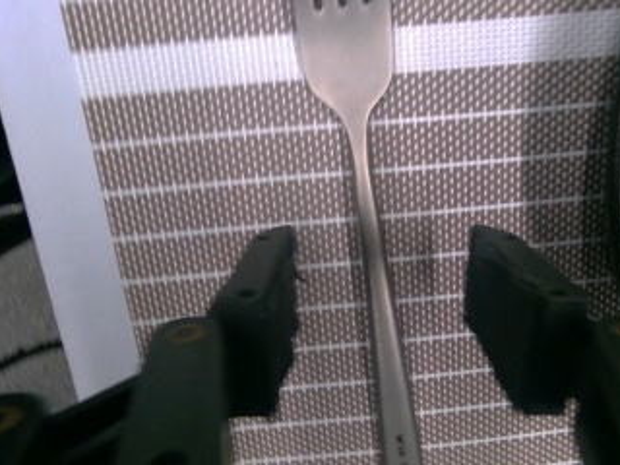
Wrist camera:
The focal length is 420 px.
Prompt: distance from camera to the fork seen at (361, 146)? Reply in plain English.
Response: The range from the camera to the fork seen at (361, 146) is 11.1 centimetres.

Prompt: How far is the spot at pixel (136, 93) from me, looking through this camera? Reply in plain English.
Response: Seen from the camera, the spot at pixel (136, 93) lies at a depth of 11.3 centimetres.

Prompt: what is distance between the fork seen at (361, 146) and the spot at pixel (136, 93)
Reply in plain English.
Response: The 3D distance between the fork seen at (361, 146) and the spot at pixel (136, 93) comes to 6.0 centimetres.

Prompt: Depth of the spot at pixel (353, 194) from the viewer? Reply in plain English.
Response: The spot at pixel (353, 194) is at a depth of 11.6 centimetres.

